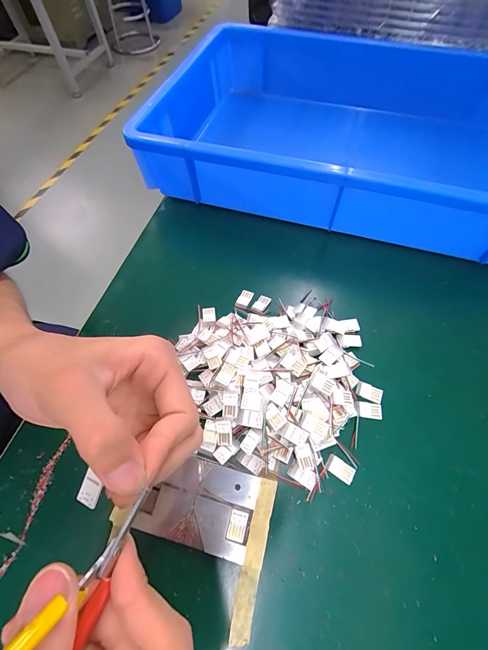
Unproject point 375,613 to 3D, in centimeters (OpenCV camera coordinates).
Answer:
(7.9, 17.2, 17.9)

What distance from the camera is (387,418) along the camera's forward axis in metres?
0.23

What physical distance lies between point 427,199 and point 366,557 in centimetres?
26.6

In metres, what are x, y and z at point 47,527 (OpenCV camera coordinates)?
(-0.133, 0.138, 0.204)

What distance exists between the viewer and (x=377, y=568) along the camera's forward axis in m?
0.19

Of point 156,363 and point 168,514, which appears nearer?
point 156,363

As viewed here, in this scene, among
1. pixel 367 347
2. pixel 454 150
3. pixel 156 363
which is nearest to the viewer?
pixel 156 363

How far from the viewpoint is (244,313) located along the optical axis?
0.897 feet

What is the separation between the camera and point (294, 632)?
0.17m

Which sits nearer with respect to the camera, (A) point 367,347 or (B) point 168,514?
(B) point 168,514

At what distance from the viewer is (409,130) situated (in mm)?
430

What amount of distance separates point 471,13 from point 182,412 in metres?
0.53

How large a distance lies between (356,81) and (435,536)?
58.9 cm

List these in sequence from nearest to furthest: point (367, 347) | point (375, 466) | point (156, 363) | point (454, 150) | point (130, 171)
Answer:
1. point (156, 363)
2. point (375, 466)
3. point (367, 347)
4. point (454, 150)
5. point (130, 171)

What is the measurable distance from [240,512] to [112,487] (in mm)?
102

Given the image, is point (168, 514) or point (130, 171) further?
point (130, 171)

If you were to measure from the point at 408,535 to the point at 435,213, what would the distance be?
0.807 ft

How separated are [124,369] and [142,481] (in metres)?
0.06

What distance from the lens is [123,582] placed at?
0.12 metres

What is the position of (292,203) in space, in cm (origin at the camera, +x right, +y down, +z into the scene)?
(4.8, -12.1, 30.1)

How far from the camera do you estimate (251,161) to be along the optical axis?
26.8cm

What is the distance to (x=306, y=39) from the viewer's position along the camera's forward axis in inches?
15.46

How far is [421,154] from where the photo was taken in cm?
43.5
